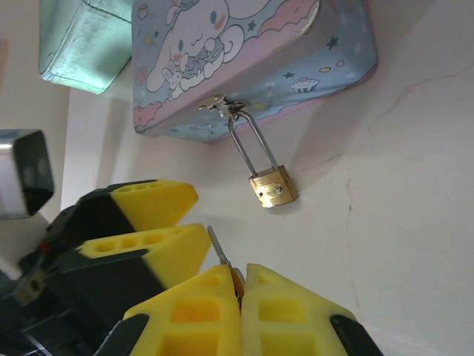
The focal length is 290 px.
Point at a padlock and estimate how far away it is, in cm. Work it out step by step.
Position in the image: (272, 185)
Endpoints: (214, 95), (285, 203)
Apparent span = sqrt((285 - 214)**2 + (203 - 95)**2) = 129 px
Real span ~ 8.7 cm
Distance from the camera = focal length * real span / apparent span = 290 * 8.7 / 129 = 19.6 cm
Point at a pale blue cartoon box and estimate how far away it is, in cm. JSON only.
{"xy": [274, 55], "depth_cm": 14.0}
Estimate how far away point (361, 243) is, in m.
0.175
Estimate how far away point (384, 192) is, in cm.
16.8
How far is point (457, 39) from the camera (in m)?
0.147
